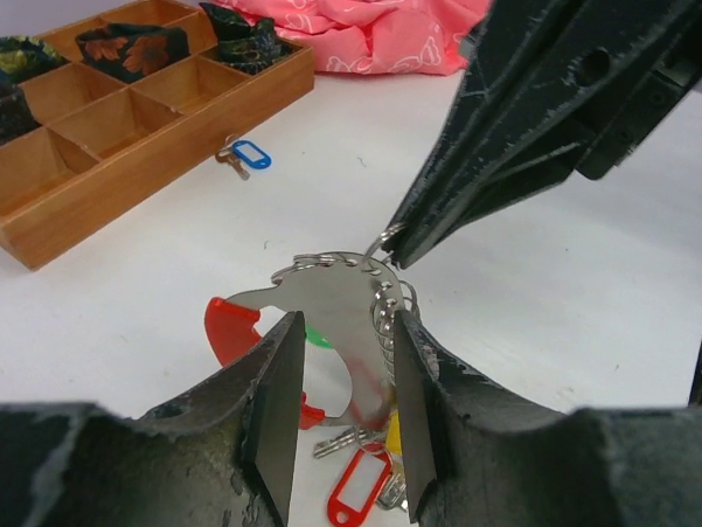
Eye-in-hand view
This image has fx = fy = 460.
Query: In this image, is the point at column 75, row 172 over 0.2 metres away from the camera? Yes or no?
Result: yes
Query: Range to the point at column 470, row 77?
Result: roughly 0.130 metres
Query: Need depth of the red strap @ column 231, row 328 from the camera.
Result: roughly 0.181 metres
Query: What depth would a depth sensor at the camera report for the point at column 233, row 47?
Result: roughly 0.461 metres
Query: In this picture, how far from the camera is the point at column 103, row 221?
Result: roughly 0.371 metres
